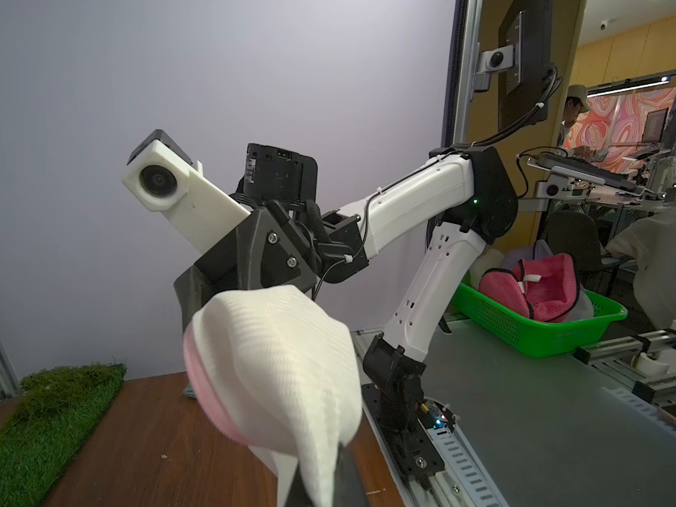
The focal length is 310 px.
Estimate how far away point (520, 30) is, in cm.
52.7
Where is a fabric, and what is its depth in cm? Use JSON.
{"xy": [273, 368], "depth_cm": 7.8}
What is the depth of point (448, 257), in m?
0.43
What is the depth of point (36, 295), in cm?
58.8
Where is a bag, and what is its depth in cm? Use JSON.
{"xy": [538, 290], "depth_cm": 69.7}
